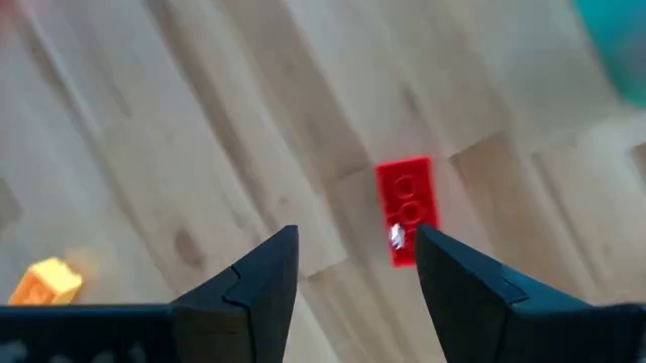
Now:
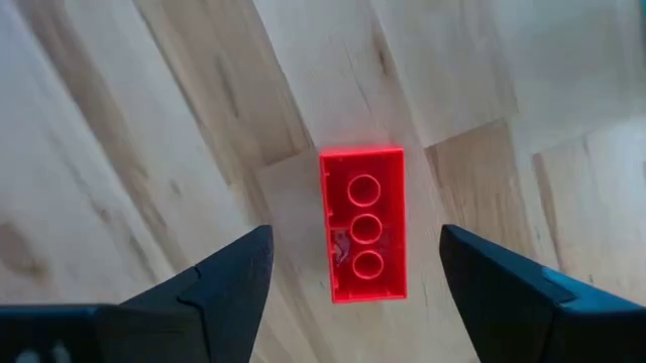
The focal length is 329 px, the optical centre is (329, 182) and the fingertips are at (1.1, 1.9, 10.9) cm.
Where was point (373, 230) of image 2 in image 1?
[415, 214]
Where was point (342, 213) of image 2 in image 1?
[392, 204]
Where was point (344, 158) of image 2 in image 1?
[389, 166]
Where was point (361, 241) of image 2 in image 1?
[407, 222]
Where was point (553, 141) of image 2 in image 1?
[546, 143]
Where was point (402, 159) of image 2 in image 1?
[428, 164]
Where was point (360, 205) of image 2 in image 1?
[404, 197]
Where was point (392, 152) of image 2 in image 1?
[420, 160]
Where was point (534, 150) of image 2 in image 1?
[531, 151]
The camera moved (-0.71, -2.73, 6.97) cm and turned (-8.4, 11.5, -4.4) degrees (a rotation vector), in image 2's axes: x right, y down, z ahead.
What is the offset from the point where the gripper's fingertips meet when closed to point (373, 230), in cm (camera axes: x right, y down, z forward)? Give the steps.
Same point in image 1: (415, 214)
Lens distortion: small
With the camera's turn undone = (415, 214) rotated by (8.4, -11.5, 4.4) degrees = (346, 169)
Parallax in y = 169 - 230 = -61 px
Pixels from centre = 169 - 182 = -13 px
Depth = (focal length · move down - pixels from centre · move ahead) / parallax = (329 · (-2.73) - (-13) · 6.97) / (-61) = (-898.17 - (-90.61)) / (-61) = -807.56 / (-61) = 13.2 cm
Right of the camera = (x - centre x) · depth / focal length = (373 - 329) · 13.2 / 329 = 1.8 cm
Down from the camera = (y - centre y) · depth / focal length = (230 - 182) · 13.2 / 329 = 1.9 cm
From the fingertips = (right, down, depth) - fingertips = (1.8, 1.9, 13.2) - (1.1, 1.9, 10.9) = (0.7, 0.0, 2.3) cm
Is that point where the fingertips would close? no
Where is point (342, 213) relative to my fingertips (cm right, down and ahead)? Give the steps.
Same point in image 1: (392, 204)
Lens distortion: small
With the camera's turn undone = (392, 204) rotated by (8.4, -11.5, 4.4) degrees = (325, 158)
Parallax in y = 158 - 213 = -55 px
Pixels from centre = 158 - 182 = -24 px
Depth = (focal length · move down - pixels from centre · move ahead) / parallax = (329 · (-2.73) - (-24) · 6.97) / (-55) = (-898.17 - (-167.28)) / (-55) = -730.89 / (-55) = 13.3 cm
Right of the camera = (x - centre x) · depth / focal length = (342 - 329) · 13.3 / 329 = 0.5 cm
Down from the camera = (y - centre y) · depth / focal length = (213 - 182) · 13.3 / 329 = 1.3 cm
From the fingertips = (right, down, depth) - fingertips = (0.5, 1.3, 13.3) - (1.1, 1.9, 10.9) = (-0.6, -0.6, 2.4) cm
Is that point where the fingertips would close? no
